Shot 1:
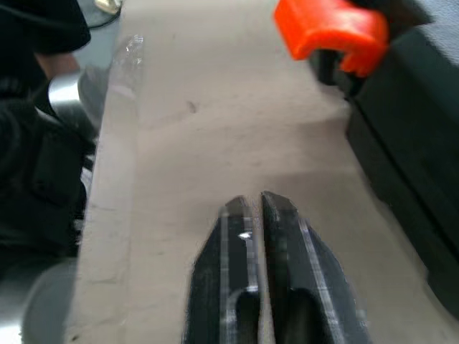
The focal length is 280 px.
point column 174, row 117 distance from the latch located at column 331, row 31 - 9.0 cm
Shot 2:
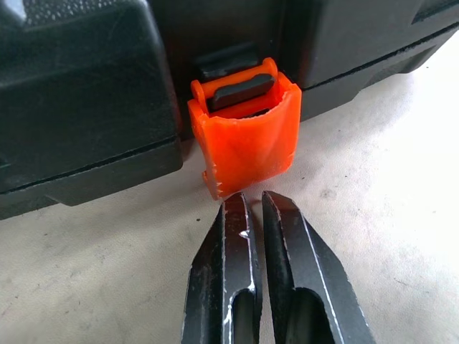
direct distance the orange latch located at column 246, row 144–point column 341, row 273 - 4.0 cm
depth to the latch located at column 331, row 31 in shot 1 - 9.0 cm
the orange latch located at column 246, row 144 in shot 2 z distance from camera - 8.0 cm
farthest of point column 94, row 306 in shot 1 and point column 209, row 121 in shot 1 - point column 209, row 121 in shot 1
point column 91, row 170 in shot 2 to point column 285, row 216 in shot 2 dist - 5.5 cm
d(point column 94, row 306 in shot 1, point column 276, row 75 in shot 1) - 14.4 cm
